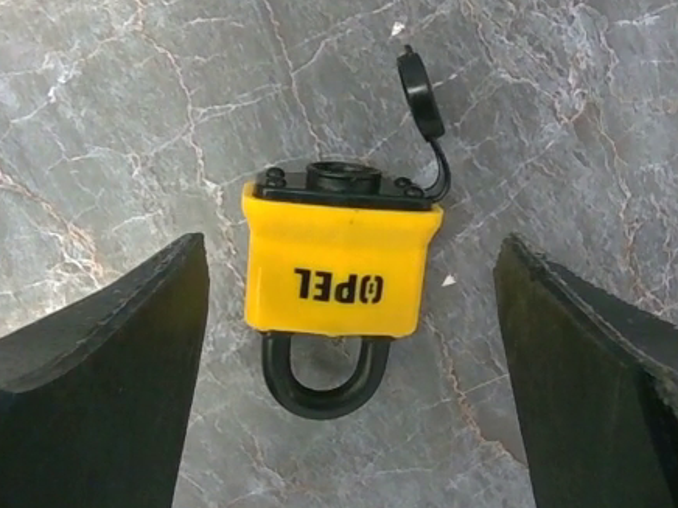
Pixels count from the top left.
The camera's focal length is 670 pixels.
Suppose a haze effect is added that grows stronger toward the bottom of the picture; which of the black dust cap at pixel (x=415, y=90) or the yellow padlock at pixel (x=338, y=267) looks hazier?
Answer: The yellow padlock
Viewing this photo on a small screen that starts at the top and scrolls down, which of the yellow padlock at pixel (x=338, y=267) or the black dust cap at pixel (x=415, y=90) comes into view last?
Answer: The yellow padlock
